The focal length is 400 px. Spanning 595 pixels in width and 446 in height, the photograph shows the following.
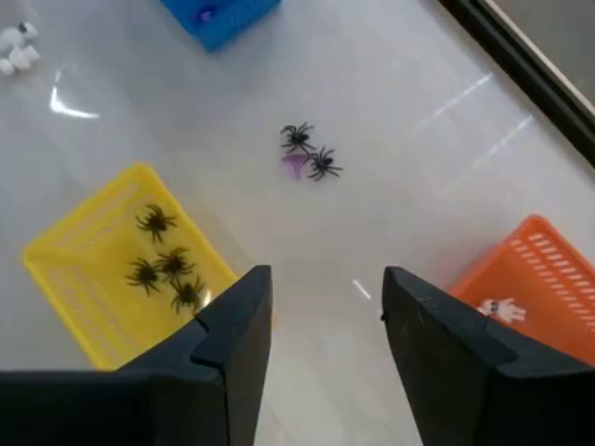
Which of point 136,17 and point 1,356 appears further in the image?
point 136,17

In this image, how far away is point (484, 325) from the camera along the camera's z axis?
7.4 cm

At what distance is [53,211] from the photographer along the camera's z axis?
0.350 m

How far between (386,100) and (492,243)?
0.523 ft

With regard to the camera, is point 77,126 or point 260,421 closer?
point 260,421

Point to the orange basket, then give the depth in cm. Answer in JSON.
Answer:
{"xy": [549, 291], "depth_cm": 34.2}

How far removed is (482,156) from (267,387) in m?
0.277

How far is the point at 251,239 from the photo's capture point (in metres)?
0.350

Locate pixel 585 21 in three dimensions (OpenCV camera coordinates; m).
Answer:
(0.947, -0.661, 1.301)

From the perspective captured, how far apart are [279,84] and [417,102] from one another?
0.128m

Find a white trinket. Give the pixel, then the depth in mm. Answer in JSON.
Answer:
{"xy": [500, 309], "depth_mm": 333}

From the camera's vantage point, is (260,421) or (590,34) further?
(590,34)

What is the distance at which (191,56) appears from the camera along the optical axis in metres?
0.372

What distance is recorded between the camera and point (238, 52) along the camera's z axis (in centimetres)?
37.3

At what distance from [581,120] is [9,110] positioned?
51.8 cm

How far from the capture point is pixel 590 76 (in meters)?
1.274

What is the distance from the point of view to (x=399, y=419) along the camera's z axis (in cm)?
33.2

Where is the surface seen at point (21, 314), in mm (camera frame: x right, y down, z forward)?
(-232, 77, 338)

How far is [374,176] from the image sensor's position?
1.179ft
